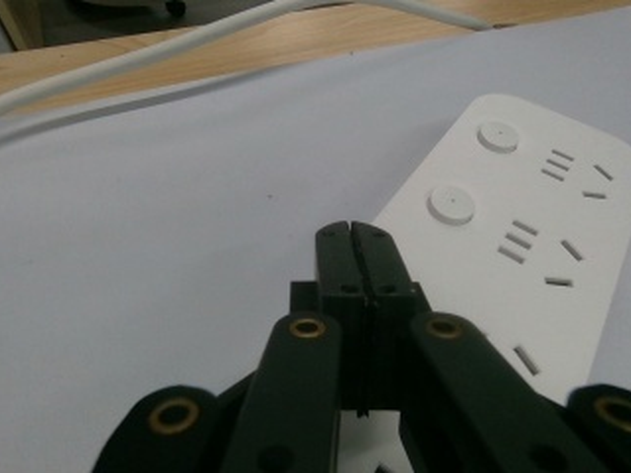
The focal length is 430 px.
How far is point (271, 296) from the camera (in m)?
0.15
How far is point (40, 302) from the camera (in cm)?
14.0
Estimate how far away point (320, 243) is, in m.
0.10
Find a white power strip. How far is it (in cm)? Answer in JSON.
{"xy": [507, 217], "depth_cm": 13.2}
